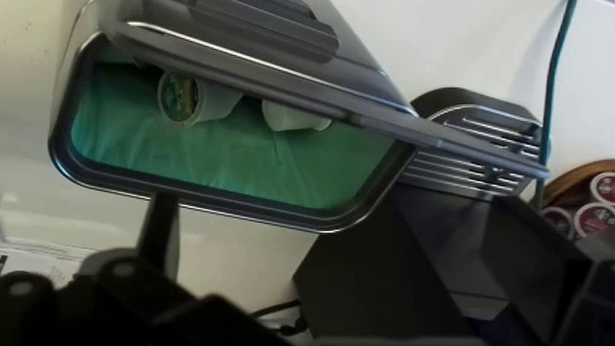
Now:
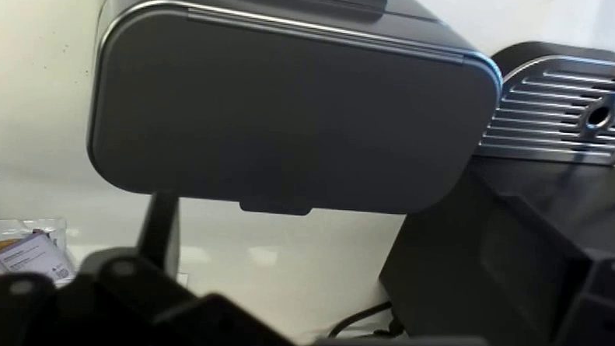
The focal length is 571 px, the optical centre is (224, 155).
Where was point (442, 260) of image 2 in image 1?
[350, 271]
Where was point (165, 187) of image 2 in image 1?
[114, 186]
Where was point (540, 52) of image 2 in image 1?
[463, 99]
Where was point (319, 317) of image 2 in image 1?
hidden
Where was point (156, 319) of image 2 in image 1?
on the gripper
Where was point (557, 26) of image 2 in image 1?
[480, 78]
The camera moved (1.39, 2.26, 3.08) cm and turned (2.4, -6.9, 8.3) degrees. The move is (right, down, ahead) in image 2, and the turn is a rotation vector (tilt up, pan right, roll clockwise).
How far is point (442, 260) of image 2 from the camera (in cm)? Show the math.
Same point in image 1: (350, 271)
Lens distortion: small
With the camera's turn undone = (350, 271) rotated by (-2.4, 6.9, -8.3) degrees = (444, 275)
Parallax in y = 275 - 260 = 15 px
Pixels from centre = 275 - 155 = 120 px
Depth = (focal length × move down - pixels from centre × move ahead) / parallax = (571 × 2.26 - 120 × 3.08) / 15 = (1290.46 - 369.6) / 15 = 920.86 / 15 = 61.4 cm
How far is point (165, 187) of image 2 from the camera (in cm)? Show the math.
Same point in image 1: (114, 186)
Lens distortion: small
With the camera's turn undone = (114, 186) rotated by (-2.4, 6.9, -8.3) degrees = (191, 220)
Parallax in y = 220 - 187 = 33 px
Pixels from centre = 220 - 155 = 65 px
Depth = (focal length × move down - pixels from centre × move ahead) / parallax = (571 × 2.26 - 65 × 3.08) / 33 = (1290.46 - 200.2) / 33 = 1090.26 / 33 = 33.0 cm
